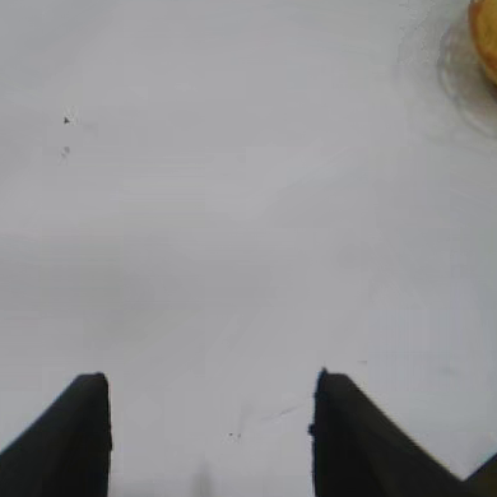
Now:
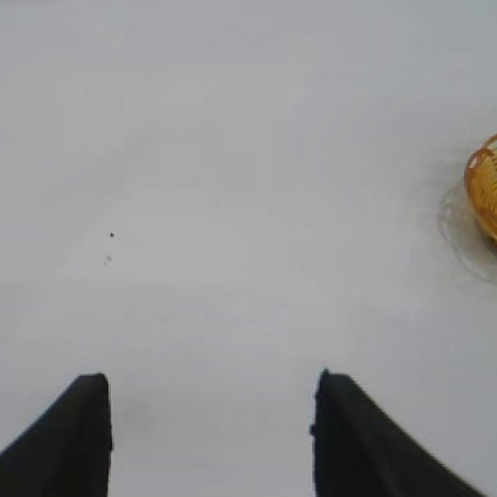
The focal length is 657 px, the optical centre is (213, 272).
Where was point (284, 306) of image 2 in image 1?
[267, 186]
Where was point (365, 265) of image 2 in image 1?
[354, 130]
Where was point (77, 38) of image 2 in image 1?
out of view
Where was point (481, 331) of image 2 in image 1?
[482, 196]
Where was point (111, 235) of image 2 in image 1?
[66, 121]
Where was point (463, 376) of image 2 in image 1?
[462, 249]
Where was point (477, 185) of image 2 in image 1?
[482, 22]
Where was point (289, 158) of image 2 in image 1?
[264, 2]
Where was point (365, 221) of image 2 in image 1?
[353, 74]
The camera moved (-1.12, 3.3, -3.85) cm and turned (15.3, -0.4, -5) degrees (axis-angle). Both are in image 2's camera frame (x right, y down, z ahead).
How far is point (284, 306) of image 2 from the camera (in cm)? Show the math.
In image 1: (267, 186)
Lens distortion: small
Corrected for the turn = (267, 186) rotated by (-15.3, 0.4, 5) degrees = (271, 368)
Disparity in y = 368 − 306 = 62 px
Pixels from centre = 368 − 272 = 96 px
Depth = (focal length × move down − pixels from centre × move ahead) / disparity = (657 × 3.3 − 96 × (-3.85)) / 62 = (2168.1 − (-369.6)) / 62 = 2537.7 / 62 = 40.9 cm
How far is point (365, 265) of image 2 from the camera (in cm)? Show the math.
In image 1: (354, 130)
Lens distortion: small
Corrected for the turn = (354, 130) rotated by (-15.3, 0.4, 5) degrees = (360, 320)
Disparity in y = 320 − 265 = 55 px
Pixels from centre = 320 − 272 = 48 px
Depth = (focal length × move down − pixels from centre × move ahead) / disparity = (657 × 3.3 − 48 × (-3.85)) / 55 = (2168.1 − (-184.8)) / 55 = 2352.9 / 55 = 42.8 cm
